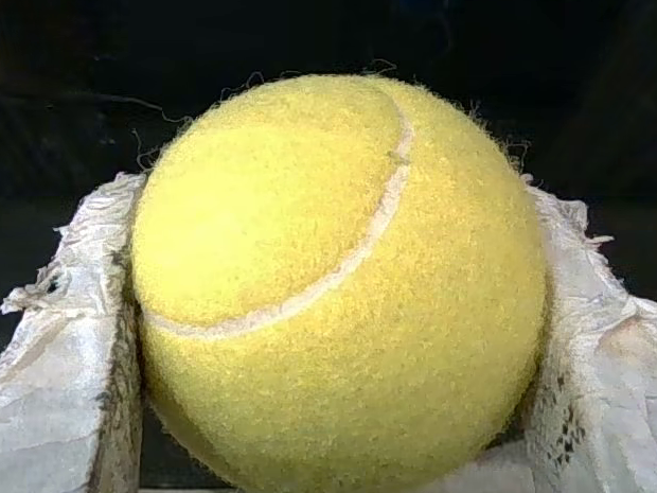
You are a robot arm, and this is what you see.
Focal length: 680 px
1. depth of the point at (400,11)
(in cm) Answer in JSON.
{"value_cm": 32.9}
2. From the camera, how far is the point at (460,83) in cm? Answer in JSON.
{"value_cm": 31.6}
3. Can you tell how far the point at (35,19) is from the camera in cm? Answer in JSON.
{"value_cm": 32.0}
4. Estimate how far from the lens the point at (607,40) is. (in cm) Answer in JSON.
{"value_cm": 32.6}
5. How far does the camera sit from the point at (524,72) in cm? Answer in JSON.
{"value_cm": 31.9}
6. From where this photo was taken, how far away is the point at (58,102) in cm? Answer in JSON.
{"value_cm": 30.2}
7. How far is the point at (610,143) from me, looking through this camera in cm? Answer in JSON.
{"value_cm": 30.6}
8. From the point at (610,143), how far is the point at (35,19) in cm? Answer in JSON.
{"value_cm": 27.5}
